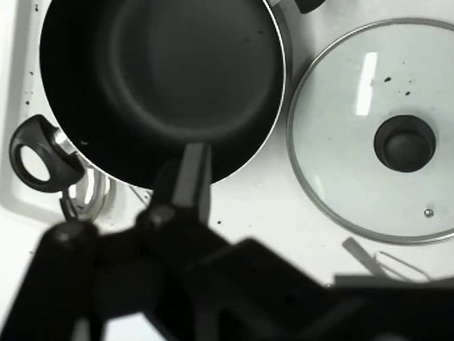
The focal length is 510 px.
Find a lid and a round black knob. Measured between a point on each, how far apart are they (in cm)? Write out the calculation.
Lid: pixel (411, 101), depth ≈ 54.3 cm
Round black knob: pixel (406, 136), depth ≈ 50.1 cm
Gap across the image ≈ 3.9 cm
Depth gap = 54.3 − 50.1 = 4.2 cm
Distance = √(gap across the image² + depth gap²) = √(3.9² + 4.2²) = 5.7 cm
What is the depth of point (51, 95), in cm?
51.9
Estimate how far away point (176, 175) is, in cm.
13.5
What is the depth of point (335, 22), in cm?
54.2
